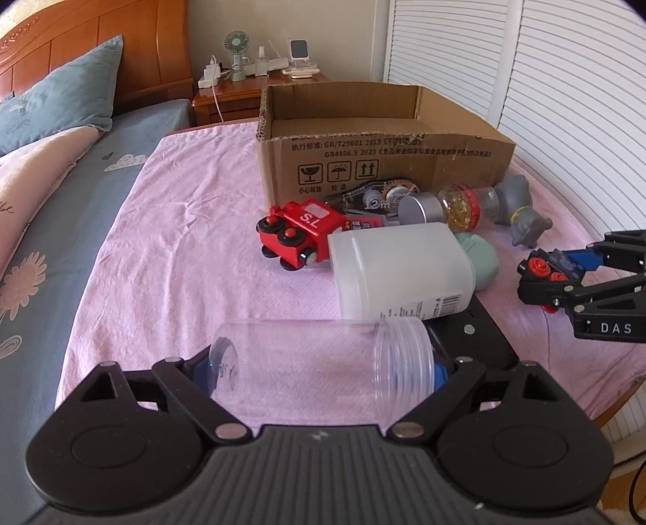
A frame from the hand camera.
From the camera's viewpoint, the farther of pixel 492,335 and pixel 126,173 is pixel 126,173.
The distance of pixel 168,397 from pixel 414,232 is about 6.4 inches.
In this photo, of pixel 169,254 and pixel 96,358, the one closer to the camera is pixel 96,358.
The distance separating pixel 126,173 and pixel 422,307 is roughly 24.7 inches.
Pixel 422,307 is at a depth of 6.5 inches.
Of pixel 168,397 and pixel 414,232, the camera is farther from pixel 414,232.
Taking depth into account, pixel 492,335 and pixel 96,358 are 10.9 inches apart.
